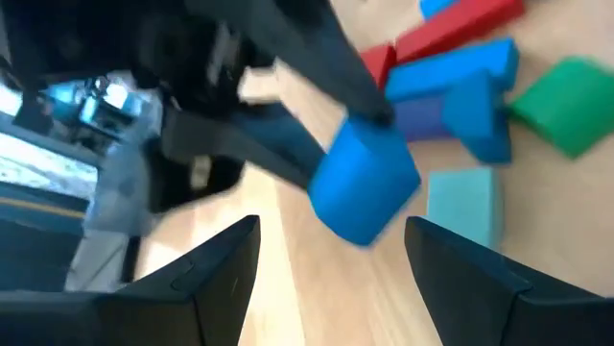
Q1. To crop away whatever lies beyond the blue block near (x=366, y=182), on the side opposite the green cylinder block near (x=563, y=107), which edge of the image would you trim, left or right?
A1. left

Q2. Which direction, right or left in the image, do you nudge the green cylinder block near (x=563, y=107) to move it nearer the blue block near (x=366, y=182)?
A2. left

